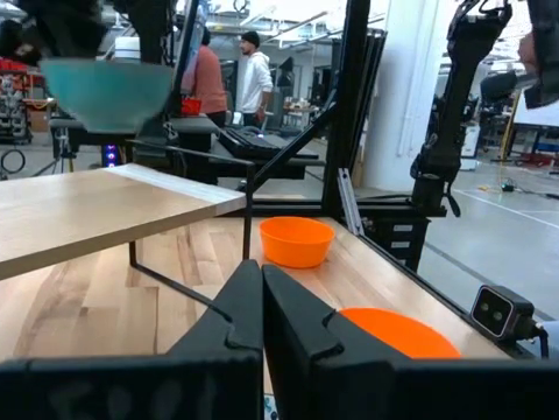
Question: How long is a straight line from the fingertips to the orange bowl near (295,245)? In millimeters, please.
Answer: roughly 433 mm

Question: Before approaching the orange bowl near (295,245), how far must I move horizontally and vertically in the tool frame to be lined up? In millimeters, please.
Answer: 80 mm to the right, 169 mm down

